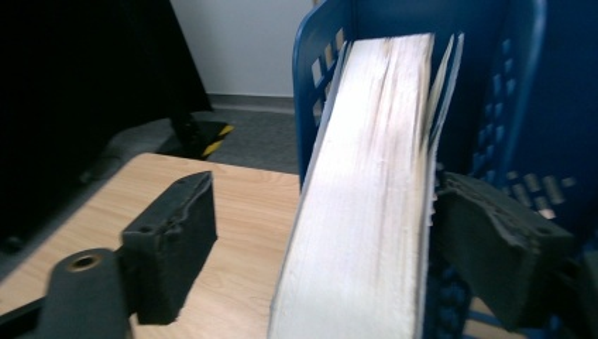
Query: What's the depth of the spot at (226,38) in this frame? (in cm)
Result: 150.2 cm or so.
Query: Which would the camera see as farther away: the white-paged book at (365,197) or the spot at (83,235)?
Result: the spot at (83,235)
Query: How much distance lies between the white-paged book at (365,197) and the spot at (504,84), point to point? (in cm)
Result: Roughly 9.1 cm.
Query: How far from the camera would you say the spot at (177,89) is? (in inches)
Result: The camera is 57.8 in from the spot at (177,89).
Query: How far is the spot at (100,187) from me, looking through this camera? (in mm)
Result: The camera is 1499 mm from the spot at (100,187).
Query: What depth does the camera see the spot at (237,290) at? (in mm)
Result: The depth is 346 mm.
